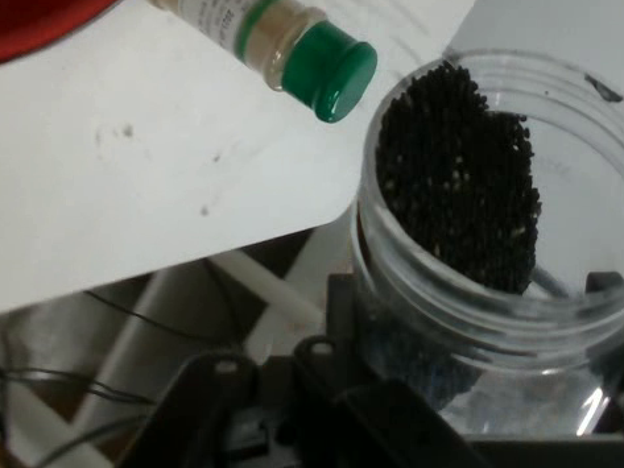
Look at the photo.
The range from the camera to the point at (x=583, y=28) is 80.2 centimetres.
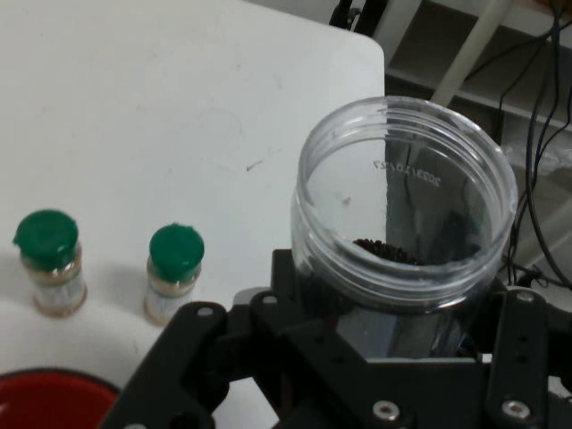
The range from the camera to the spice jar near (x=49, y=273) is 35.5 centimetres.
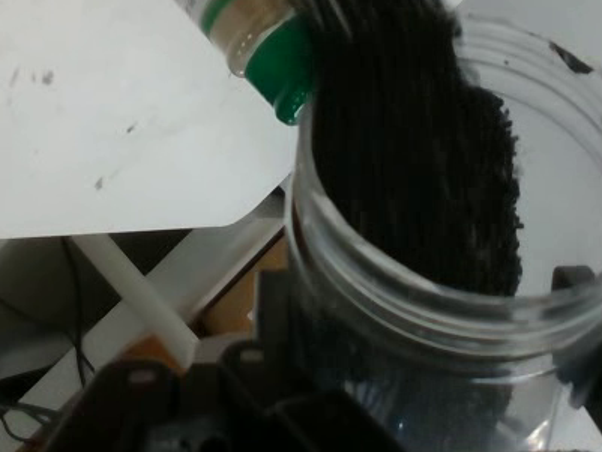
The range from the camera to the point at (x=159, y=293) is 118.5 centimetres.
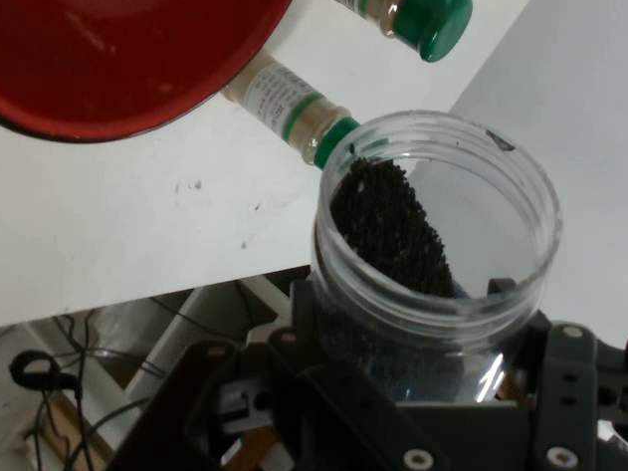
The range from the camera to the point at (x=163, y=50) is 24.7 centimetres.
